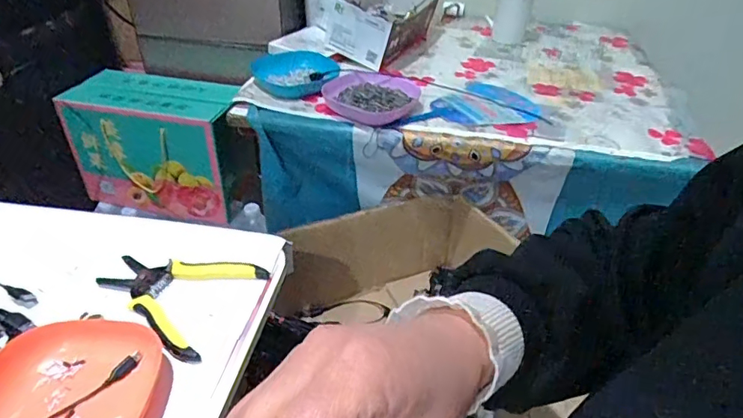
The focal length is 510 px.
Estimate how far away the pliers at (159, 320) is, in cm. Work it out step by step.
Edges: (97, 277), (201, 362)
True span parallel to the image plane ≈ 13.4 cm
Span in the image = √((201 − 97)² + (362 − 277)²) = 134 px
Depth = focal length × true span / span in the image = 510 × 13.4 / 134 = 51.0 cm
